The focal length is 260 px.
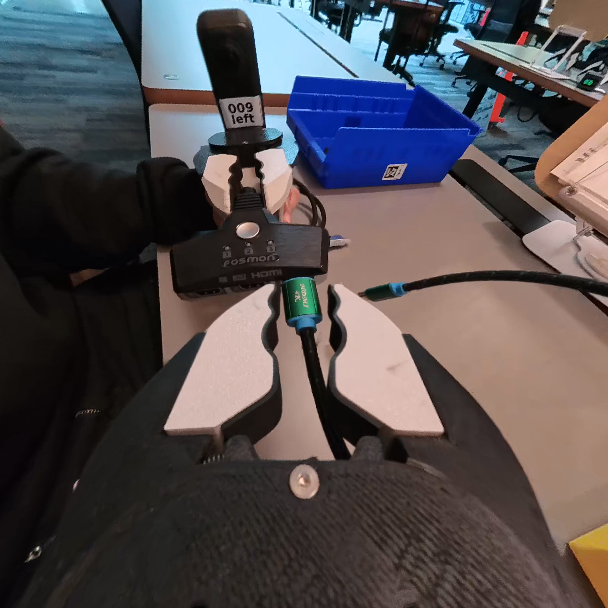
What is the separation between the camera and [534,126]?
3.12 metres

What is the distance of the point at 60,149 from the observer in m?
1.61

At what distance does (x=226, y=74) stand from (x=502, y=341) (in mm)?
411

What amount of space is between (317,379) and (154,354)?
0.875 feet

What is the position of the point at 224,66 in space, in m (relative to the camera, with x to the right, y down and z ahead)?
(-0.068, -0.203, 0.219)

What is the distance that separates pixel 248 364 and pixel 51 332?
0.28 meters

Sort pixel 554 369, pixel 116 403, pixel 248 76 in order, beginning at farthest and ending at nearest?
pixel 554 369 > pixel 116 403 > pixel 248 76

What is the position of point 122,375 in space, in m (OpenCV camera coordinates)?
(-0.203, 0.080, 0.285)

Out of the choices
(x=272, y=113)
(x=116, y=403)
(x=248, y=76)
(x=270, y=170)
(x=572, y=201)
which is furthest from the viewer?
(x=272, y=113)

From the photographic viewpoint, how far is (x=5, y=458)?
0.19 meters

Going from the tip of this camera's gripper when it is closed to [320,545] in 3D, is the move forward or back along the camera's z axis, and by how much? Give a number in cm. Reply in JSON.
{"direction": "back", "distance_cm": 10.2}

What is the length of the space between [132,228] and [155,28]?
38.30 inches

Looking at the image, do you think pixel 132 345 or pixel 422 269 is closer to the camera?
pixel 132 345

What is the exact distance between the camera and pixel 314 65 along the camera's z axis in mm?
801

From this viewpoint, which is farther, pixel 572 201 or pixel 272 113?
pixel 272 113

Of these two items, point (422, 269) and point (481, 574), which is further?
point (422, 269)

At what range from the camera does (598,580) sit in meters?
0.18

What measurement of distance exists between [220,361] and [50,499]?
26.5cm

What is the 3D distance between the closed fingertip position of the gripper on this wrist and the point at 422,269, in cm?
28.8

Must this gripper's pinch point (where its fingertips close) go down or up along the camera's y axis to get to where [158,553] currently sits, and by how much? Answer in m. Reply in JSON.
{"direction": "down", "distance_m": 0.048}

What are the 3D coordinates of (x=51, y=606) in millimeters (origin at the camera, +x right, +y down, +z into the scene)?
(-38, 45, 38)

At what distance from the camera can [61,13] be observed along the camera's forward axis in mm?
3176

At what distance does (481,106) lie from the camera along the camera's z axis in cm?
212.4

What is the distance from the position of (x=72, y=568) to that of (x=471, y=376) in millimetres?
330

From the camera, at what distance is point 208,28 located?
0.20 meters

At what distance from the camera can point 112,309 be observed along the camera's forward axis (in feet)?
1.07

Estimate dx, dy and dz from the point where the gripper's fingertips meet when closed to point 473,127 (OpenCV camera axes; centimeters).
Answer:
(30.2, -30.6, 31.0)
